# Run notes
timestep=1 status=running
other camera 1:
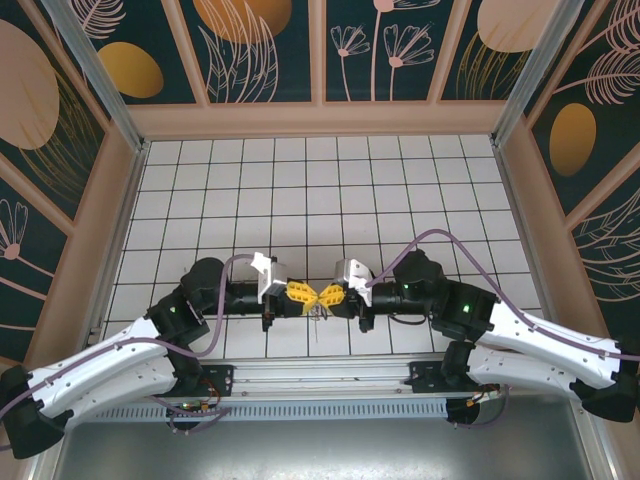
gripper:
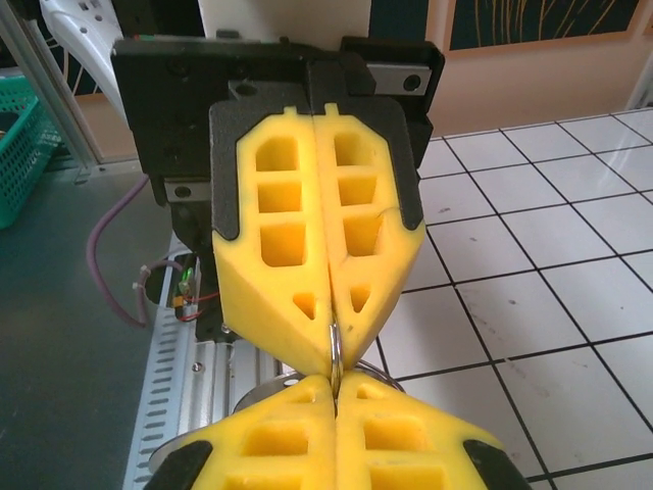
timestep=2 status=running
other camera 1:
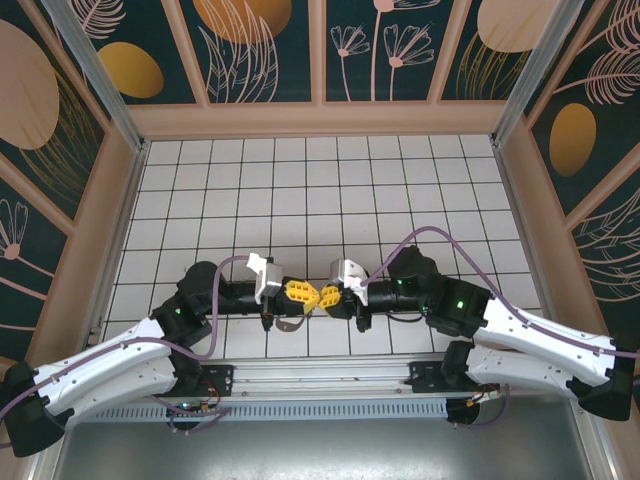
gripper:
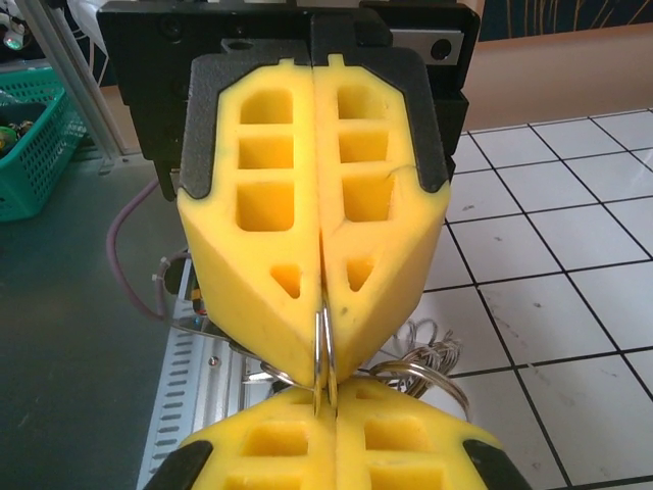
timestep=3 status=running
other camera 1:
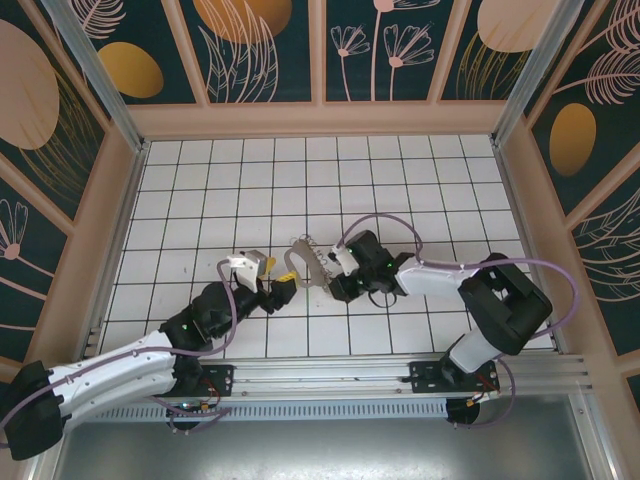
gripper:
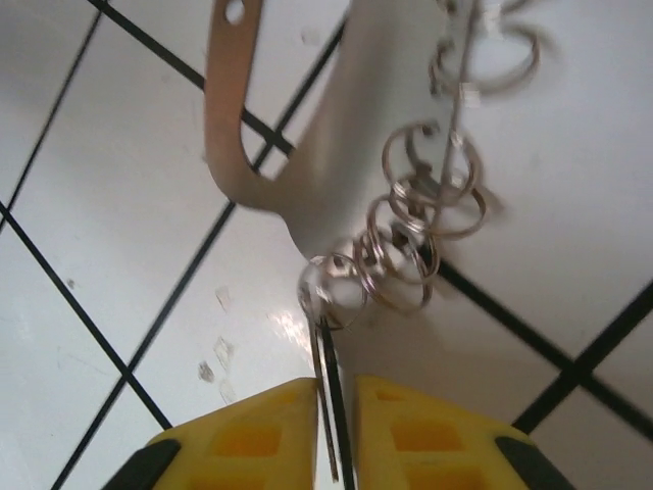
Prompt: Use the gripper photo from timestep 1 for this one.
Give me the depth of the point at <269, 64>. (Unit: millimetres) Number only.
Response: 115

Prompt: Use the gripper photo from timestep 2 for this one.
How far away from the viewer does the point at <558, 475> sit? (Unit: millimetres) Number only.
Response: 305

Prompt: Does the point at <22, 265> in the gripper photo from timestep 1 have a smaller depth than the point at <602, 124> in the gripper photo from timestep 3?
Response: No

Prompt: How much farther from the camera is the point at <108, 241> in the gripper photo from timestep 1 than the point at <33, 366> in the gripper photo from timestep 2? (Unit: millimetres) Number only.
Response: 129

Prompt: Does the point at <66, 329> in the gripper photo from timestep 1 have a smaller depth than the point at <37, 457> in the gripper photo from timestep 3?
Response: No

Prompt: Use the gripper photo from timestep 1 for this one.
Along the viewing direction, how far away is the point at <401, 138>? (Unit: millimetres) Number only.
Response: 107

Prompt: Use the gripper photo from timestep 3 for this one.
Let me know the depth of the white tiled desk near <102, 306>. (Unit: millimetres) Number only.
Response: 152

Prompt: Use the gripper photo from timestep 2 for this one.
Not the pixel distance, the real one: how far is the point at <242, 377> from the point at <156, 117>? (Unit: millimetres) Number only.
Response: 313

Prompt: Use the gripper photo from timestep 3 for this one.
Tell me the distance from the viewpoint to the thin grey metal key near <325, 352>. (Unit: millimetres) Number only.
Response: 110

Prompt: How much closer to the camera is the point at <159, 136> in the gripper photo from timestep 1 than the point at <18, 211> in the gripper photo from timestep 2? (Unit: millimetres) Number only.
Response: 437

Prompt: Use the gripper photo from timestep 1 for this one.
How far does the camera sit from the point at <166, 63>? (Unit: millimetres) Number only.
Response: 108

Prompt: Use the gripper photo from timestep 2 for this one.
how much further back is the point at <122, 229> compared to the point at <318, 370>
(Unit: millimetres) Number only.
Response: 488

